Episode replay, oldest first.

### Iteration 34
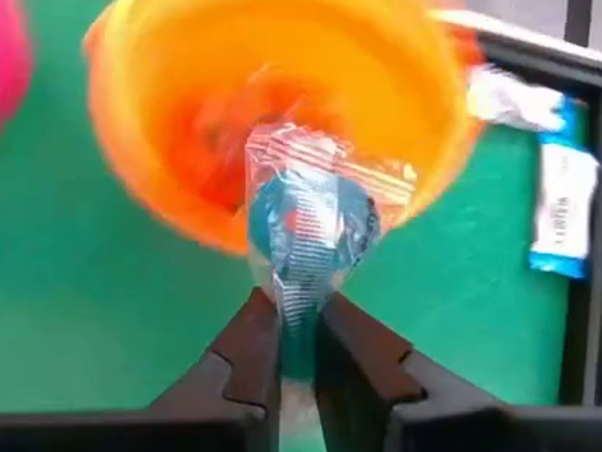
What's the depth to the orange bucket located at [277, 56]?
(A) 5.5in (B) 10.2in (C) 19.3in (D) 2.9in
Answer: B

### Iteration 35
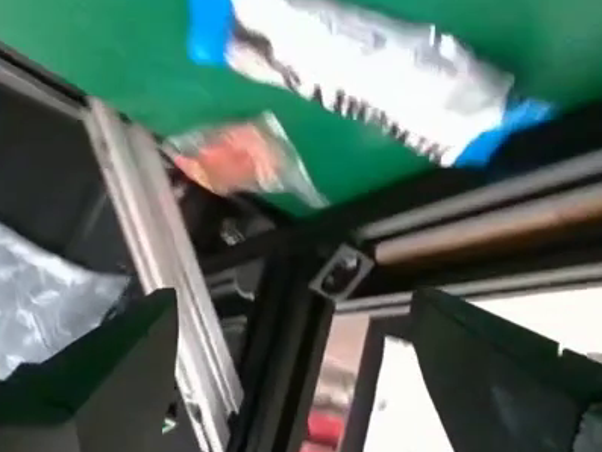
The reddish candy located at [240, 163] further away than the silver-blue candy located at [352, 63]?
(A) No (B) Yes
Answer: B
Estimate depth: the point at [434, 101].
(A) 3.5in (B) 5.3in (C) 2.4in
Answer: B
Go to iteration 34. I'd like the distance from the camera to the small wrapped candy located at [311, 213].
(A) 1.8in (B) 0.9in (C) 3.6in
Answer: C

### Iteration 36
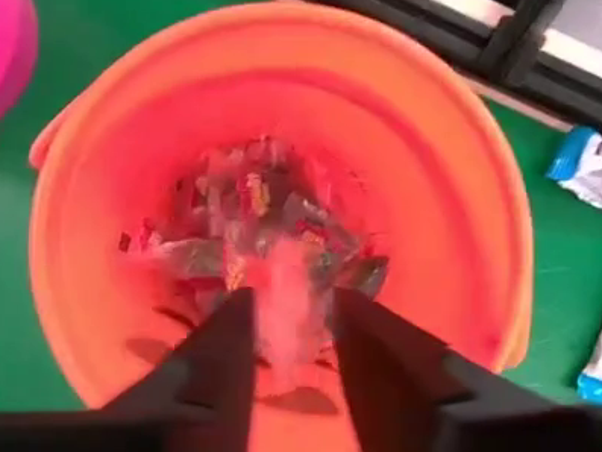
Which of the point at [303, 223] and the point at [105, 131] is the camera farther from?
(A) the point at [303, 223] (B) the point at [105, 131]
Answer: A
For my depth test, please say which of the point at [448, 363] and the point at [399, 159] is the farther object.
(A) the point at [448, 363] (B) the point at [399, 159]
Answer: B
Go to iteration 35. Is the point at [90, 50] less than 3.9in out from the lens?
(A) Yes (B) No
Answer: B
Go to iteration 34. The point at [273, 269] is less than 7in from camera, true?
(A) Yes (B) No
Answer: A

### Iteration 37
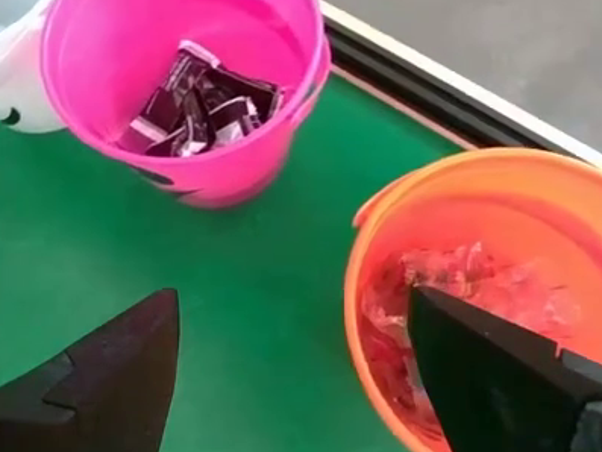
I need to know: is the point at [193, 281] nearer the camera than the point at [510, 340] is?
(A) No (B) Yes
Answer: A

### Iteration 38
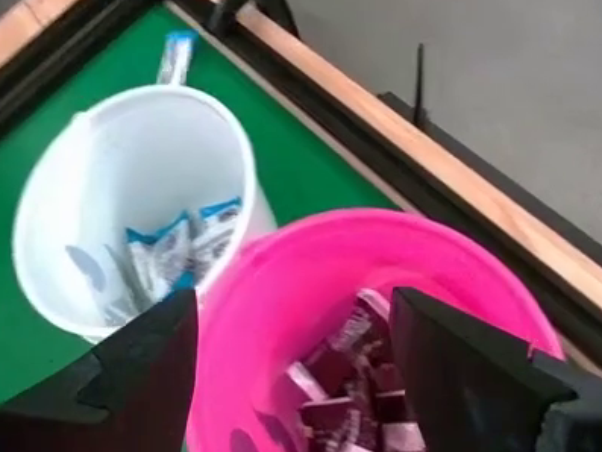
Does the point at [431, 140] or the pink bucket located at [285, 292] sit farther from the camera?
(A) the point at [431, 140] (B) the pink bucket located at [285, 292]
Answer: A
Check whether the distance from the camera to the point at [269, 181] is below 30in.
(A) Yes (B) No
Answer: A
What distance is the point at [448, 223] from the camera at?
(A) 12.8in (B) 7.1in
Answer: A
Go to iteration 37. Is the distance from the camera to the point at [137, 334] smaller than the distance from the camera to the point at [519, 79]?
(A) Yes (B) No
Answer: A
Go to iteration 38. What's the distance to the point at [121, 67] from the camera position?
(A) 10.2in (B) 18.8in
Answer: B

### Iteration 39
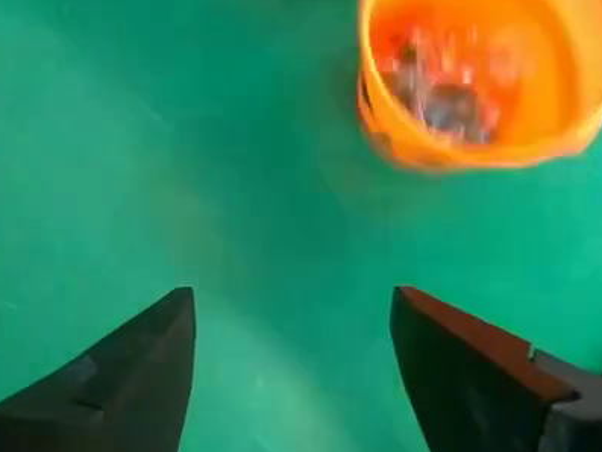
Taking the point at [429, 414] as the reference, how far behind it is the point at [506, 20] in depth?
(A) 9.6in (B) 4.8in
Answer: A
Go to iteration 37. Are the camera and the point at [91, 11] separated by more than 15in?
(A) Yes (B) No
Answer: B
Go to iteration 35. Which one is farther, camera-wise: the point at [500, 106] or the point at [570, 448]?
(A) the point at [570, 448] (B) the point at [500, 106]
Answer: B
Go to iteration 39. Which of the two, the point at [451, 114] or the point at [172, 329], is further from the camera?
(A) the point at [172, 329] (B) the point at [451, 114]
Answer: B
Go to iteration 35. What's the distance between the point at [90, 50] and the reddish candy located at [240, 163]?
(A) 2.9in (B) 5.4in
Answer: A
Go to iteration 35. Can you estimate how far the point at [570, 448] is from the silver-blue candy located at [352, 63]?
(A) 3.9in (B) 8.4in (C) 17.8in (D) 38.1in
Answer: A
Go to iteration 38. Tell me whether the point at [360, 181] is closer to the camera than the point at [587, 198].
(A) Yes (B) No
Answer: A
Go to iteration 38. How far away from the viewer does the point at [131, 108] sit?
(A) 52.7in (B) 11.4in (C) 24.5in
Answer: B
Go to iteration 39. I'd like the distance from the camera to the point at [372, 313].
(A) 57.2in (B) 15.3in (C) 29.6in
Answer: B
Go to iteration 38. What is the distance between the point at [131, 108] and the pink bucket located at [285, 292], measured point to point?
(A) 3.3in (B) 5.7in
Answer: B
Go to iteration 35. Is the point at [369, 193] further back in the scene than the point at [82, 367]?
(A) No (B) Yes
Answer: B
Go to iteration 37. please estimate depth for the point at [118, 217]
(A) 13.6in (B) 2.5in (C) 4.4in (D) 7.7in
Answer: A
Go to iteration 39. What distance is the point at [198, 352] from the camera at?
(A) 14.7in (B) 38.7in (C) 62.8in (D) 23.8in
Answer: A
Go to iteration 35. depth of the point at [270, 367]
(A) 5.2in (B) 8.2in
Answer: B
